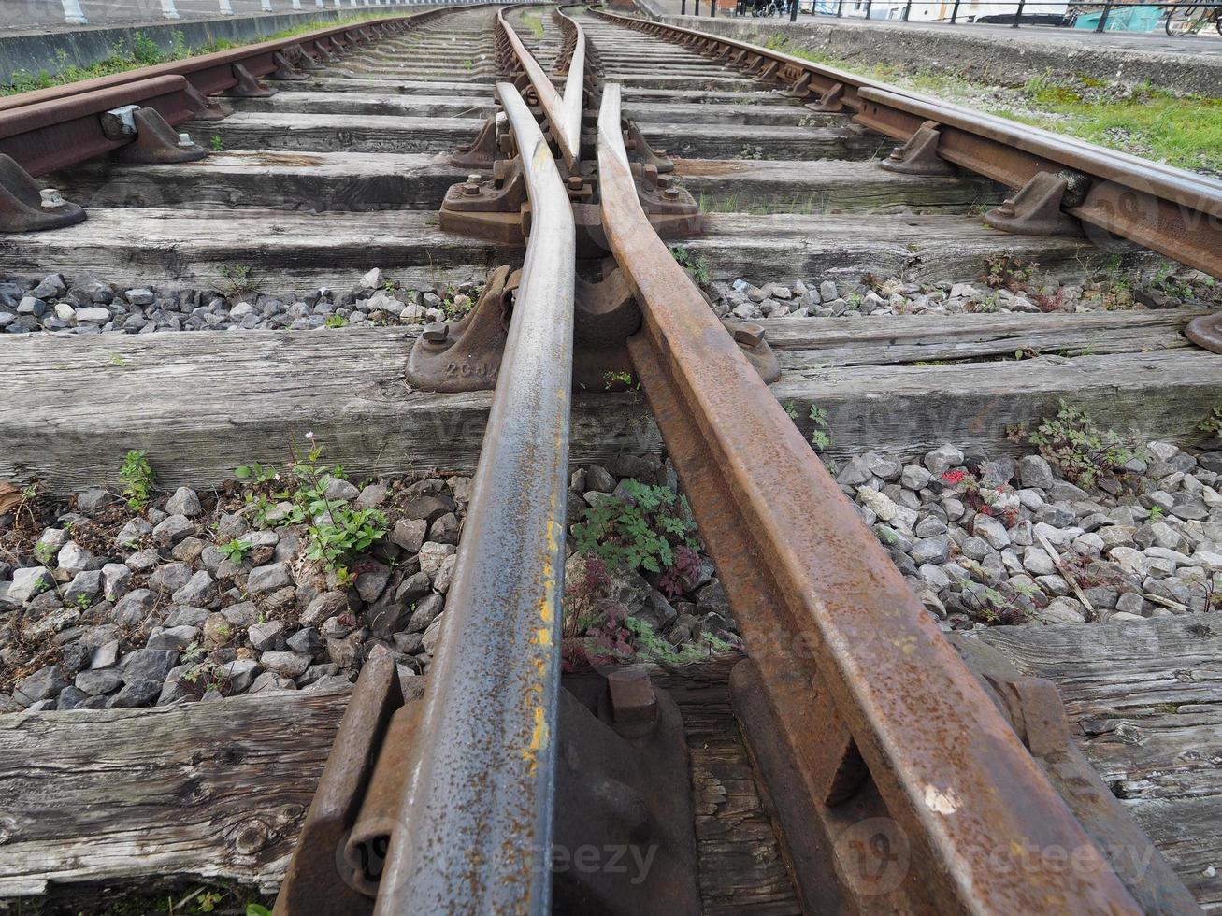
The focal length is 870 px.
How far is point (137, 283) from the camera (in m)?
1.135
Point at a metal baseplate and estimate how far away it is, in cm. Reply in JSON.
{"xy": [1042, 206], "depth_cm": 131.0}
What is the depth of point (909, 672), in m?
0.415
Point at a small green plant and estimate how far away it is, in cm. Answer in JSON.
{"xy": [314, 509], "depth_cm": 77.1}
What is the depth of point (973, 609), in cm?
74.4
